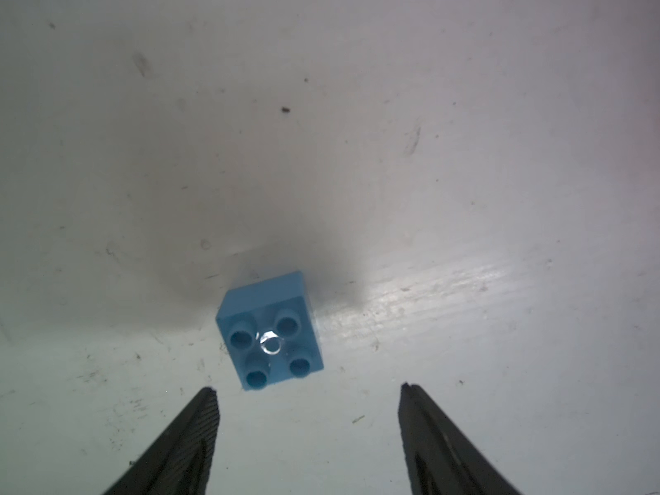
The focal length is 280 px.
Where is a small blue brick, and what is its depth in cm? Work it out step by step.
Pixel: (263, 320)
Opposite edges: (226, 343), (310, 321)
Span in the image = sqrt((310 - 226)^2 + (343 - 321)^2) = 87 px
Physical span ≈ 3.0 cm
Distance = focal length * physical span / span in the image = 280 * 3.0 / 87 = 9.7 cm
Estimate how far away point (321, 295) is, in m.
0.12
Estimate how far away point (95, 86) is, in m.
0.09
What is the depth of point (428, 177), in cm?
10.2
